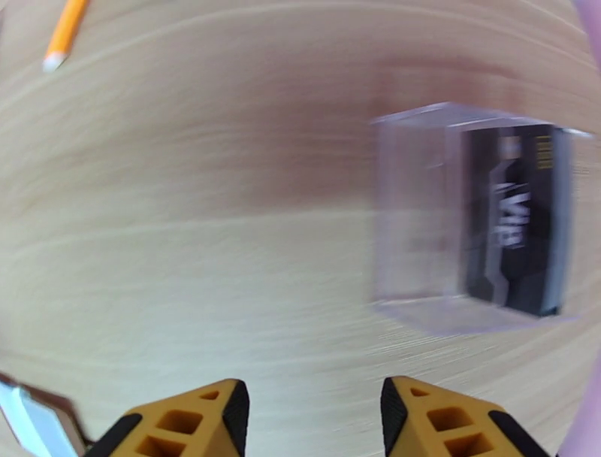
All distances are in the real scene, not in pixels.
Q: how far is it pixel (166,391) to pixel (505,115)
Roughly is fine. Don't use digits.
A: twenty-nine centimetres
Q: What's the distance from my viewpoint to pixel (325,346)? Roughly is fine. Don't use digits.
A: seventeen centimetres
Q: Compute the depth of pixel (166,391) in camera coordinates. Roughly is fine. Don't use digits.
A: seventeen centimetres
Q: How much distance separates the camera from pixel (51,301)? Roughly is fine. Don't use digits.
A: fifteen centimetres
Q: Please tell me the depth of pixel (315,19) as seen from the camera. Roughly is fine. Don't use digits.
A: fifteen centimetres
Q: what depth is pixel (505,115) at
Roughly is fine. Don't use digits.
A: seventeen centimetres
